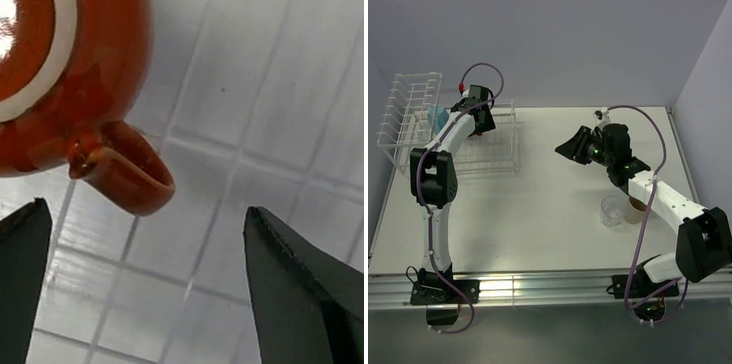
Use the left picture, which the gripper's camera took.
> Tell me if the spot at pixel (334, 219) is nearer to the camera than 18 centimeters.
no
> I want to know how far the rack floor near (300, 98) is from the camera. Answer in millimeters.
about 222 millimeters
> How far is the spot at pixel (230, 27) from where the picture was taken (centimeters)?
about 21.5 centimeters
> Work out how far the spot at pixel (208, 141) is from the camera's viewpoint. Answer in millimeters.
about 225 millimeters
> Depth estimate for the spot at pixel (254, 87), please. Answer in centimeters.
about 22.0 centimeters
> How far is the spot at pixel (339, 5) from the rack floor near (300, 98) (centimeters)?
about 4.2 centimeters
